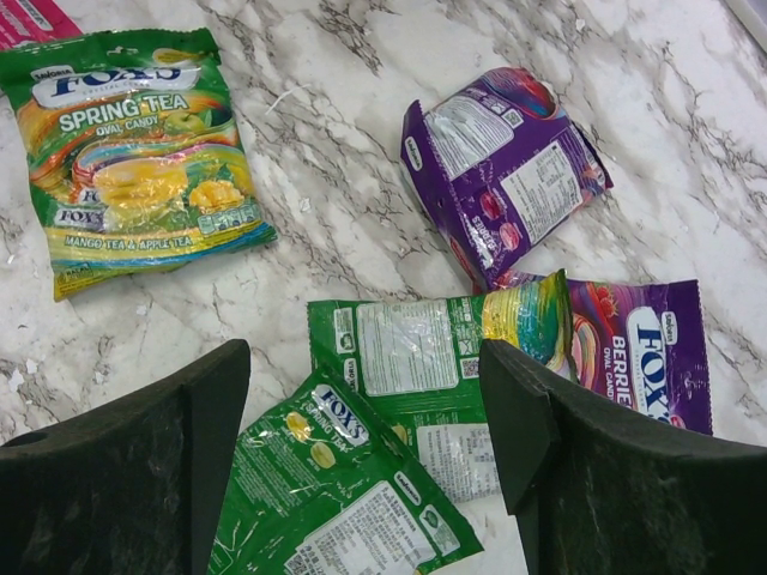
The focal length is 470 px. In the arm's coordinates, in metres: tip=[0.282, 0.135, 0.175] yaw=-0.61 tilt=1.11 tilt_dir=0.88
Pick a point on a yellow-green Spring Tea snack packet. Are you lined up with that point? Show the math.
Yellow-green Spring Tea snack packet: at (142, 185)
Where the gripper would land, going straight down: (329, 371)
Offset right in the picture ~ -0.115 m
Offset up in the picture ~ 0.107 m
Picture right, in the arm's axes = (cos(yaw), sin(yaw)) = (cos(-0.61), sin(-0.61)) = (0.820, -0.573)
Picture up, in the arm's axes = (-sin(yaw), cos(yaw)) = (0.573, 0.820)
Move = offset right * picture right + offset up * picture up = -0.115 * (0.820, -0.573) + 0.107 * (0.573, 0.820) = (-0.033, 0.154) m
Goal = tip + move = (0.282, 0.135) + (-0.033, 0.154) = (0.249, 0.289) m
Length of the move = sqrt((-0.033)**2 + 0.154**2) = 0.157 m
Lined up (within 0.02 m)? 0.157 >= 0.02, so no
